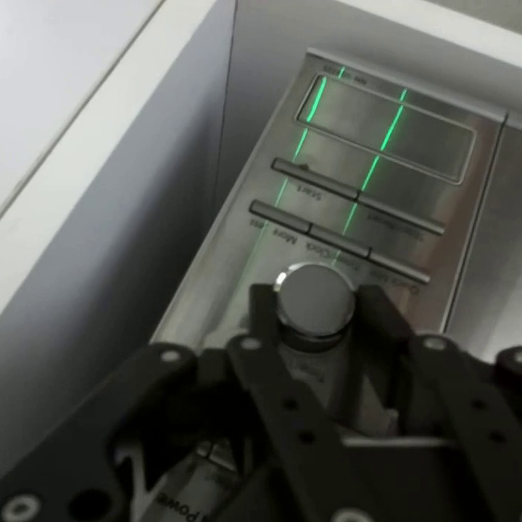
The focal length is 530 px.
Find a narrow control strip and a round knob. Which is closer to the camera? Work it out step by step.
Narrow control strip: at (283, 165), depth ≈ 21.0 cm
Round knob: at (315, 294), depth ≈ 17.2 cm
Comparison: 17.2 < 21.0
Closer: round knob
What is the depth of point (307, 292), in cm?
17.2
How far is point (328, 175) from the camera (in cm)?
20.9
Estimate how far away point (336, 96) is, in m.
0.228
